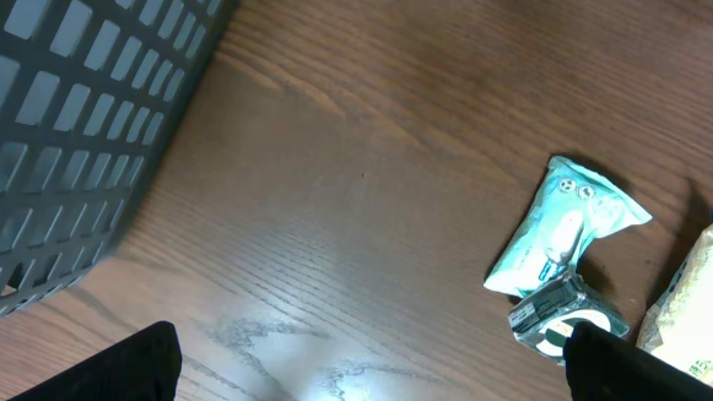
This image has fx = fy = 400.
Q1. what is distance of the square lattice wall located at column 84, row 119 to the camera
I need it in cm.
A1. Approximately 22.5 centimeters.

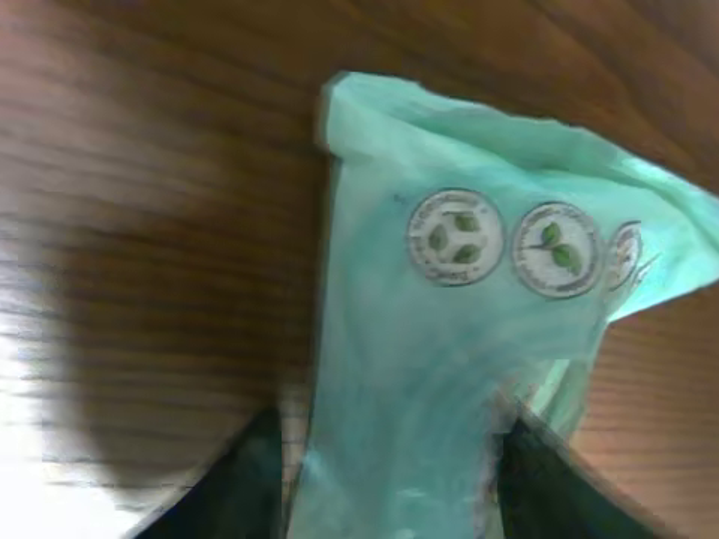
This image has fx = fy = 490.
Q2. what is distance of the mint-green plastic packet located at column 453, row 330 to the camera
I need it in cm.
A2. Approximately 7.8 centimeters.

